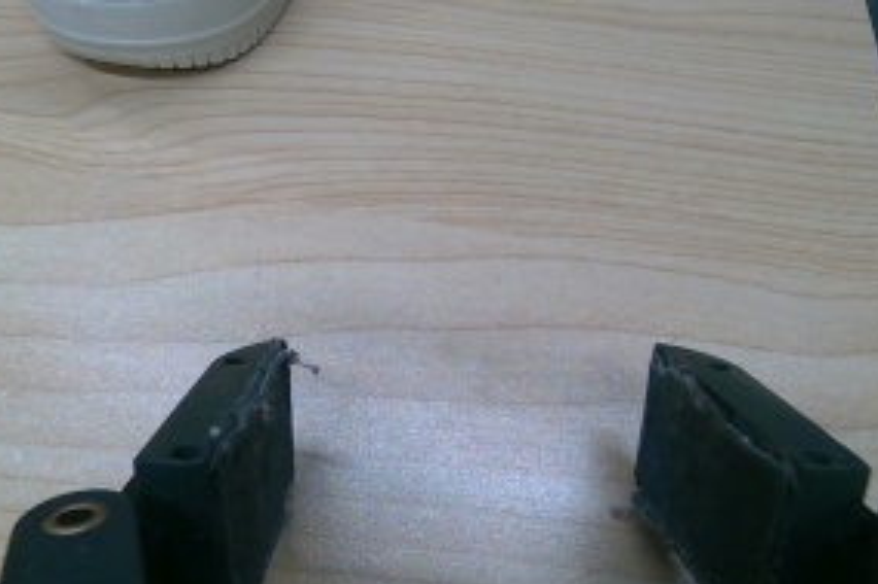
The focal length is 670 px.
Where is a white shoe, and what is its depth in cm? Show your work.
Pixel: (125, 32)
Edge pixels: (47, 33), (267, 33)
Apparent size = 267 − 47 = 220 px
Real size ≈ 4.8 cm
Depth = focal length × real size ÷ apparent size = 670 × 4.8 ÷ 220 = 14.6 cm
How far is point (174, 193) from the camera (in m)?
0.137
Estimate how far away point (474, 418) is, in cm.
11.4
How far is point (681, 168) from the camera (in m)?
0.142
